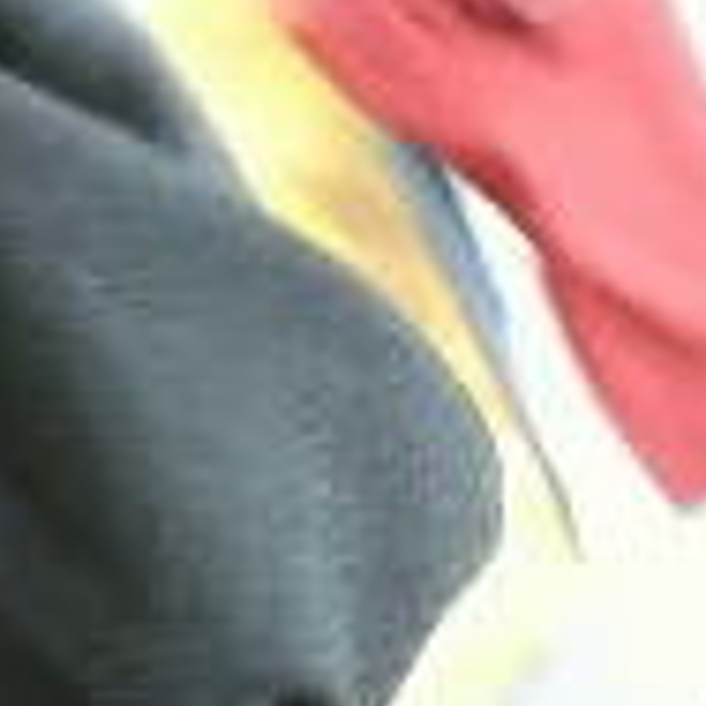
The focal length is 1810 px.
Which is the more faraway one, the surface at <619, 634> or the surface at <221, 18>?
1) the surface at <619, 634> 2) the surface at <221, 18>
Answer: 1)
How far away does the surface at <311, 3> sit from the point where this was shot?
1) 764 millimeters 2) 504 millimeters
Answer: 1)
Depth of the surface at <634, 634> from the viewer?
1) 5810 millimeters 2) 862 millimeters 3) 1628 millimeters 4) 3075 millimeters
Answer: 2)
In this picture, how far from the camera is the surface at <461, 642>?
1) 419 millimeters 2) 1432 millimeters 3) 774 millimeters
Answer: 3)
